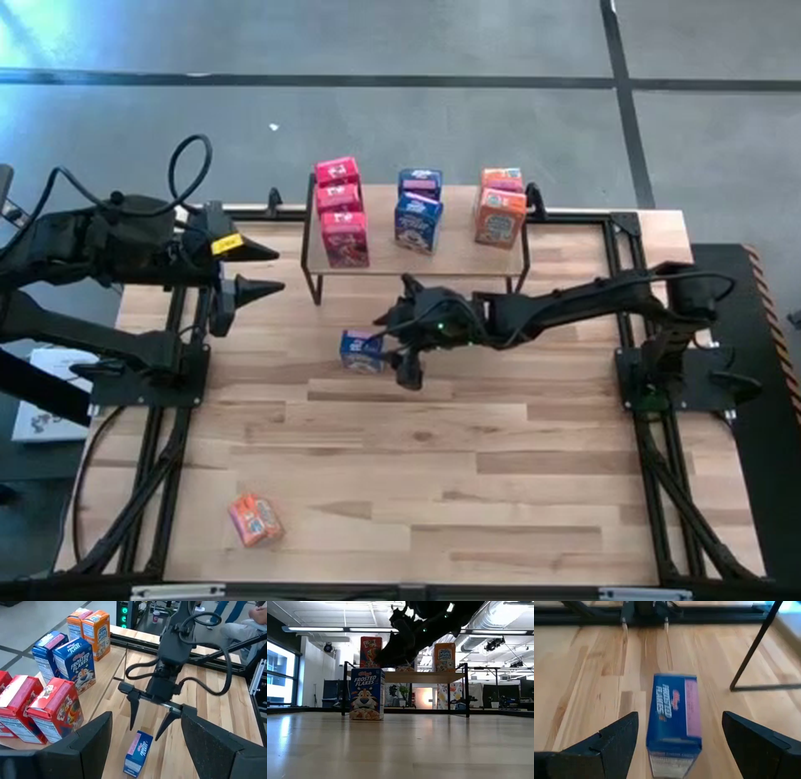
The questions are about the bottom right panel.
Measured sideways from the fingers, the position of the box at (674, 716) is 0.5 centimetres to the left.
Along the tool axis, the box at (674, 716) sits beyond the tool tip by 1.4 centimetres.
